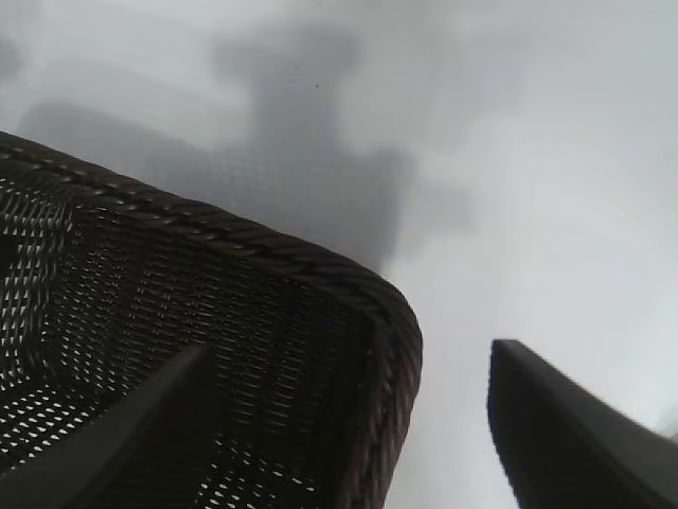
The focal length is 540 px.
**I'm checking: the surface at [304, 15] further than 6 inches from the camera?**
yes

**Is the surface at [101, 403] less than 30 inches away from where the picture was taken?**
yes

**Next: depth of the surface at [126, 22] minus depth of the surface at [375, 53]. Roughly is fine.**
2 inches

